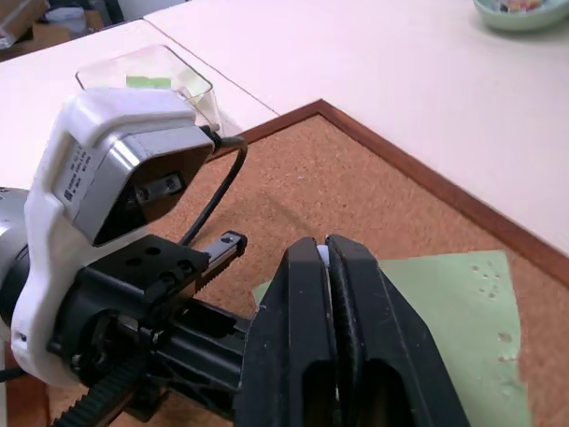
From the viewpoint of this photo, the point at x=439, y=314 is 0.186 meters away.
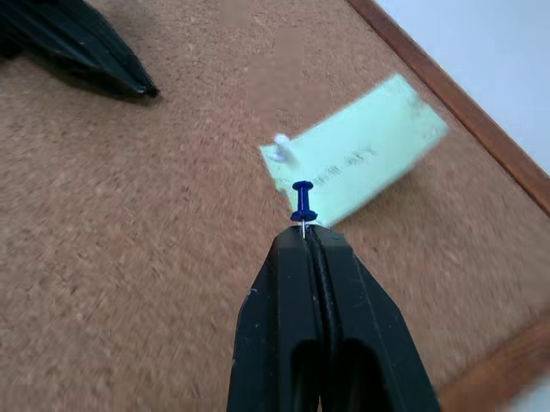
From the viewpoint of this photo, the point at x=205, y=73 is 0.186 meters away.
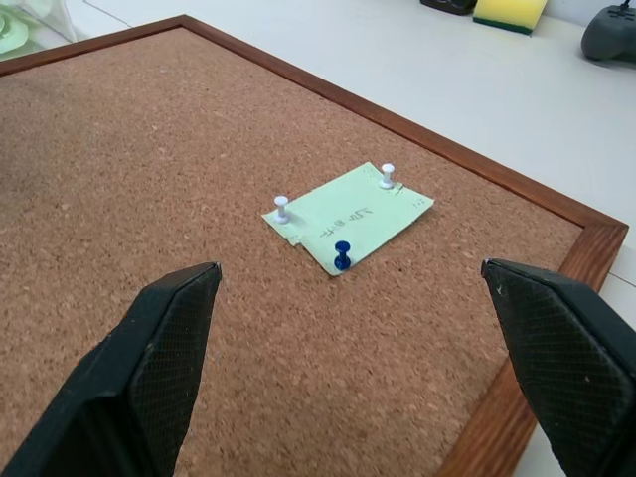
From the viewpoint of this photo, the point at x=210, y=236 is 0.185 meters away.
